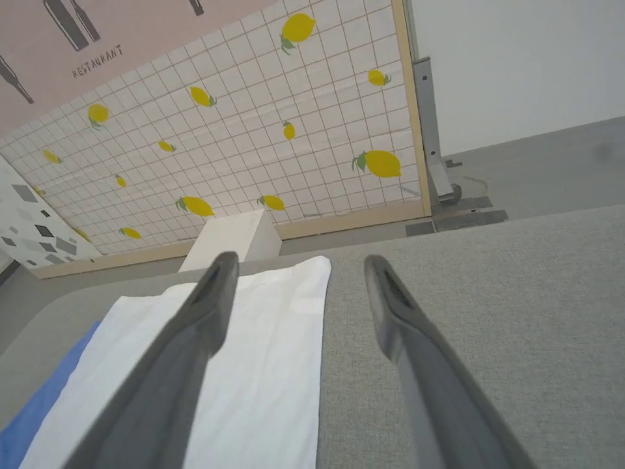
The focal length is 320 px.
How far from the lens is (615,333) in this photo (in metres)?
0.242

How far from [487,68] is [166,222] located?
1.084 m

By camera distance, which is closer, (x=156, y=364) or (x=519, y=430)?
(x=156, y=364)

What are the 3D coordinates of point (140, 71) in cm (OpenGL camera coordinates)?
(-43.2, 41.0, -76.7)

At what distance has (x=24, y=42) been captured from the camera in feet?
2.420

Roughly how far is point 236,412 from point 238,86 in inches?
28.42

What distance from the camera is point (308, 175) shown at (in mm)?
911

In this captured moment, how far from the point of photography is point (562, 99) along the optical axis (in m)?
0.864

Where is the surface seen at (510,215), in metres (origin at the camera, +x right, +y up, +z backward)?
(0.503, 0.049, -0.843)

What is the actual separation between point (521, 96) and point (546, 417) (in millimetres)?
911

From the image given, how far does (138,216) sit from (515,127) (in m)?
1.246

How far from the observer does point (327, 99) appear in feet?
2.504

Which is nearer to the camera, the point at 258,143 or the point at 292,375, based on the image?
the point at 292,375

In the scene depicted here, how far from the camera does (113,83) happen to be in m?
0.793

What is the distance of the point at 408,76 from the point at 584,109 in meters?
0.542

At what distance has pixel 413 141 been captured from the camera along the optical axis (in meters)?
0.804

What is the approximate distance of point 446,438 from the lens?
61 millimetres

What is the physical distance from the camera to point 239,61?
0.729 meters

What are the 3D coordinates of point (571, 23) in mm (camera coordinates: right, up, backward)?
(606, 492, -751)

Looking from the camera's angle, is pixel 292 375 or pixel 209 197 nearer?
pixel 292 375

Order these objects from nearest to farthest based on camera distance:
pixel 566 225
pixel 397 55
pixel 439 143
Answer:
pixel 566 225 → pixel 397 55 → pixel 439 143

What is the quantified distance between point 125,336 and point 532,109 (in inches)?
42.62

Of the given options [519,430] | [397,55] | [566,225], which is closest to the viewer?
[519,430]
